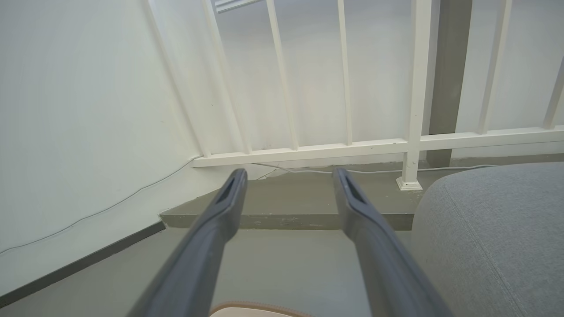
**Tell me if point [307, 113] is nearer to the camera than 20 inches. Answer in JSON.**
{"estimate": false}

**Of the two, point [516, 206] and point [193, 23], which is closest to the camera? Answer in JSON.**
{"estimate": "point [516, 206]"}

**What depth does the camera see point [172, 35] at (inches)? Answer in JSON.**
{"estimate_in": 29.5}

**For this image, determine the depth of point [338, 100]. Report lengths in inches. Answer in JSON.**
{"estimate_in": 36.0}

